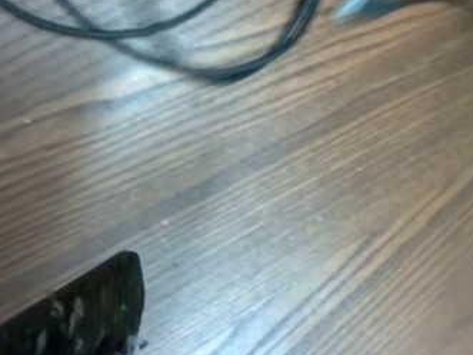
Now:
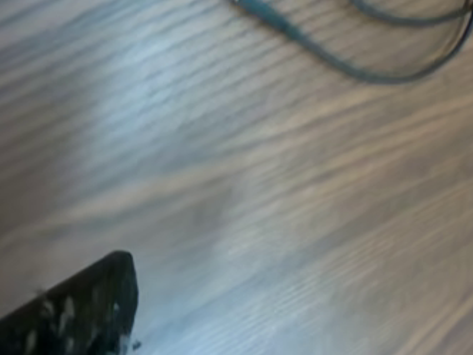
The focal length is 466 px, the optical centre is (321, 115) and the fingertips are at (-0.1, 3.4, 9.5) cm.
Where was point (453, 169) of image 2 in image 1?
[427, 69]
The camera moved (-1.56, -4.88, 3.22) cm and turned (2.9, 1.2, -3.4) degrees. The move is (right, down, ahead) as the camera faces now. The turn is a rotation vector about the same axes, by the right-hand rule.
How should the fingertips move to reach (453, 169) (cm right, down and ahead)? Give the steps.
Same point in image 1: (427, 69)
Lens distortion: small
With the camera's turn undone = (427, 69) rotated by (-2.9, -1.2, 3.4) degrees = (418, 99)
Disparity in y = 99 - 169 = -70 px
Pixels from centre = 99 - 115 = -16 px
Depth = (focal length * move down - pixels from centre * move ahead) / disparity = (466 * (-4.88) - (-16) * 3.22) / (-70) = (-2274.08 - (-51.52)) / (-70) = -2222.56 / (-70) = 31.8 cm
Right of the camera = (x - centre x) * depth / focal length = (453 - 321) * 31.8 / 466 = 9.0 cm
Down from the camera = (y - centre y) * depth / focal length = (169 - 115) * 31.8 / 466 = 3.7 cm
From the fingertips = (right, down, depth) - fingertips = (9.0, 3.7, 31.8) - (-0.1, 3.4, 9.5) = (9.1, 0.3, 22.3) cm
Would the fingertips close on that exact spot? no
